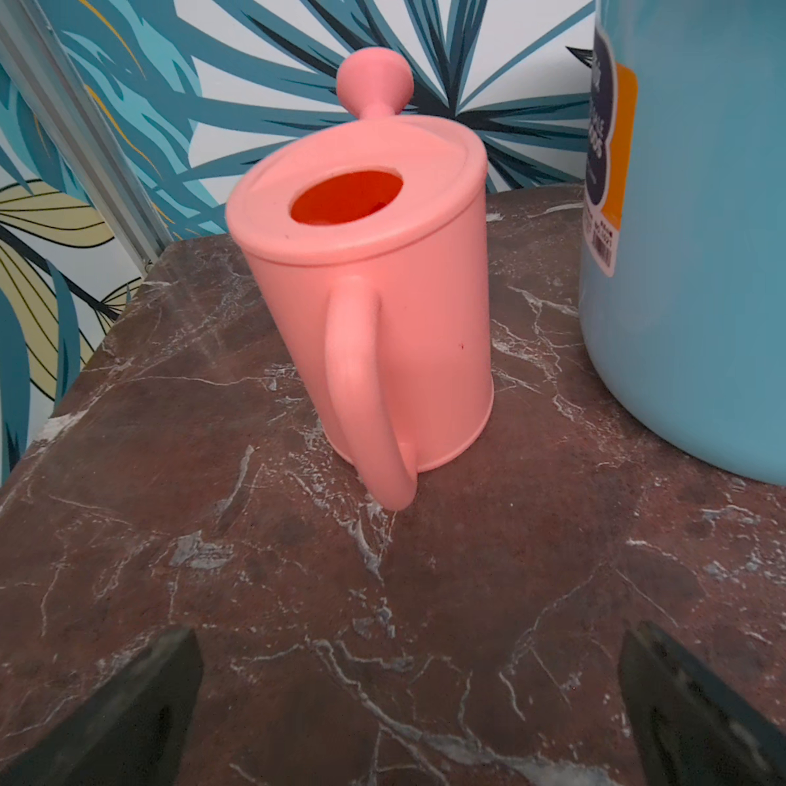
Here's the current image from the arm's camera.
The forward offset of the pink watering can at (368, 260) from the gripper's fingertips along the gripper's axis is 3 in.
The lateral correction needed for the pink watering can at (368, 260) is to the left.
